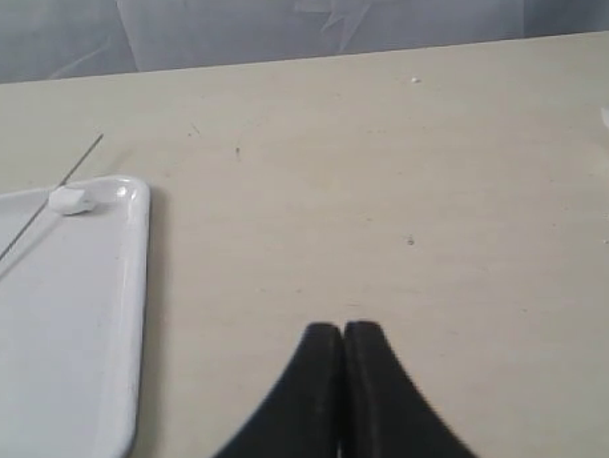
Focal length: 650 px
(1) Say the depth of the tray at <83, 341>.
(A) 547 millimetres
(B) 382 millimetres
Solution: (B)
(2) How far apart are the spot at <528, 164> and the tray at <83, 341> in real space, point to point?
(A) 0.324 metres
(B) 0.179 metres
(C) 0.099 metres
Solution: (A)
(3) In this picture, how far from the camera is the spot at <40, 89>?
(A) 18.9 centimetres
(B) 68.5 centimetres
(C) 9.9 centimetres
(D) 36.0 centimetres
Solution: (B)
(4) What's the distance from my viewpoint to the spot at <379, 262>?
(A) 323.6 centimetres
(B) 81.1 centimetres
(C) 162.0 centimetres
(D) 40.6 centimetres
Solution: (D)
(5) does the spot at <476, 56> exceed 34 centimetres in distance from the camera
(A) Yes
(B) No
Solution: (A)
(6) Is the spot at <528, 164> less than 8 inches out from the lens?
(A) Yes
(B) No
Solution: (B)
